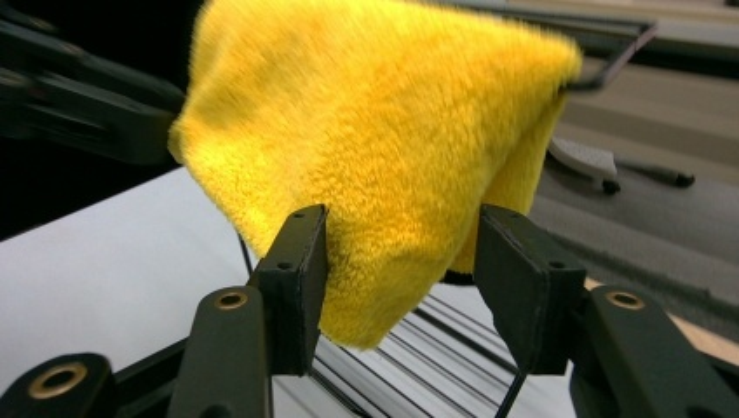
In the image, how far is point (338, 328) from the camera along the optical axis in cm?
13.0

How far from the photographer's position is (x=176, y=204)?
19.75 inches

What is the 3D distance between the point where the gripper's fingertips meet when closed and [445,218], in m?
0.016

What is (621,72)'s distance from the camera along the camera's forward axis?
1.103 m

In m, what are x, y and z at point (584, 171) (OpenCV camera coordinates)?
(0.924, -0.159, 1.613)

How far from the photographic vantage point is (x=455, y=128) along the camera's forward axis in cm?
11.3

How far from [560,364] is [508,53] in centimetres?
8.2

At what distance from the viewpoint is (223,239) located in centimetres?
44.7

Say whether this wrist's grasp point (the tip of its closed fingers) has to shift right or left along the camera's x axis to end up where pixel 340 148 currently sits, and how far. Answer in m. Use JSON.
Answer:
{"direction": "left", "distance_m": 0.018}

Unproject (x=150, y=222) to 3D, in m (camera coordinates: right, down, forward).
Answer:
(-0.274, 0.017, 0.473)

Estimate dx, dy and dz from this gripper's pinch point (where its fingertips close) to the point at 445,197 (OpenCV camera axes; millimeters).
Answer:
(15, -10, 4)

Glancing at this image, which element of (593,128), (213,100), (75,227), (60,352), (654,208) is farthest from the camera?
(654,208)

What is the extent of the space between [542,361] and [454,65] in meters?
0.084

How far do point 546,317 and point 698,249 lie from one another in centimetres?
167.9

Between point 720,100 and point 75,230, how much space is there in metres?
1.426

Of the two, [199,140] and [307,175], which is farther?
[199,140]

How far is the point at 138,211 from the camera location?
490mm

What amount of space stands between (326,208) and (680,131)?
1336mm

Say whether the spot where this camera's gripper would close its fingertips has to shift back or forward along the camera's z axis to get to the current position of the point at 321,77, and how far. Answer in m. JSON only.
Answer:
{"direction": "forward", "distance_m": 0.023}

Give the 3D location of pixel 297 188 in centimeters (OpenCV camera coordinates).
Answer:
(-2.5, -0.7, 13.4)

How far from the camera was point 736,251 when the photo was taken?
4.293 feet

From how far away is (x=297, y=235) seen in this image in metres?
0.085

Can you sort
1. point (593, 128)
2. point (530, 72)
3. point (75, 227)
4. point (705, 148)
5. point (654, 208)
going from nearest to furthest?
point (530, 72) < point (75, 227) < point (705, 148) < point (593, 128) < point (654, 208)

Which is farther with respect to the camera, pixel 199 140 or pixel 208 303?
pixel 199 140

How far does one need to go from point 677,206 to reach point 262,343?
75.80 inches

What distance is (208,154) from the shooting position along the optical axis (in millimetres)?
154

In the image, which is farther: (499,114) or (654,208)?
(654,208)
